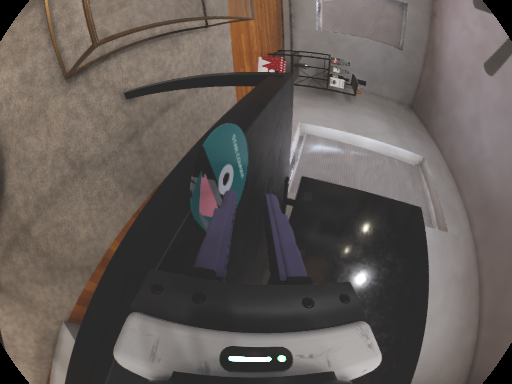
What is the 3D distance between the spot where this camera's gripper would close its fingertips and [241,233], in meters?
0.140

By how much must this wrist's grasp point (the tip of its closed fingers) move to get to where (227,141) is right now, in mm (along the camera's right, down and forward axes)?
(-23, -58, 5)

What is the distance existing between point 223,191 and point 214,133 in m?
0.067

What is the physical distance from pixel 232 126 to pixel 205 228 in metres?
0.107

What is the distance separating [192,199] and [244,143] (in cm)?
10.6

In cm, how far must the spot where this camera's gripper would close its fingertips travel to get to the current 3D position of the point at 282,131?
29.6

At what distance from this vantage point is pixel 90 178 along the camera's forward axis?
54.6cm

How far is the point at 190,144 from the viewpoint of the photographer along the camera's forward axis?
1.189 metres

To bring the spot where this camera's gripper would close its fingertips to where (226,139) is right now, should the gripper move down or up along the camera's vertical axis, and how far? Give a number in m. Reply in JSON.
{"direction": "up", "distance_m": 0.060}

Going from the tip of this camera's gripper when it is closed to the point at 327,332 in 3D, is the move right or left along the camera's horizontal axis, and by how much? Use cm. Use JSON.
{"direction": "right", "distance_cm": 2.7}

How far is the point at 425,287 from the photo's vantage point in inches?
15.55

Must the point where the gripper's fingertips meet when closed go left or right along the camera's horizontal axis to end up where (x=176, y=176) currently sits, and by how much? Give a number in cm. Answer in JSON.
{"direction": "left", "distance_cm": 8.1}

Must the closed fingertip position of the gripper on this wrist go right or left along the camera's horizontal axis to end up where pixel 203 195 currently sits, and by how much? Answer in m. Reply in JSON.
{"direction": "left", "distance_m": 0.042}

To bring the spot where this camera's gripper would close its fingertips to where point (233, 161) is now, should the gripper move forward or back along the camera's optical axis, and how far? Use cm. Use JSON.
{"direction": "forward", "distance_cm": 3.0}

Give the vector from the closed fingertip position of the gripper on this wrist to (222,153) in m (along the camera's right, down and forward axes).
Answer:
(-0.027, -0.045, 0.002)

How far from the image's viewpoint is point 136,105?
0.680m

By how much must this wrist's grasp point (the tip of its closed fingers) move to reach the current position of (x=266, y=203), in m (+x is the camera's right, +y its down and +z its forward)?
(0.014, 0.002, -0.018)

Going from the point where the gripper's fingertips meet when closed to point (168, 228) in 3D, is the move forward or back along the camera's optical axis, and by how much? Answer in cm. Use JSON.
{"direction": "back", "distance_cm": 3.4}

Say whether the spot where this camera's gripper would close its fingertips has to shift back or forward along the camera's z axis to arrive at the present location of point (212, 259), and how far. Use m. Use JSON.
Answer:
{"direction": "back", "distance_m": 0.088}

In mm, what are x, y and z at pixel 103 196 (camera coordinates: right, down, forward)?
(-721, 21, 630)
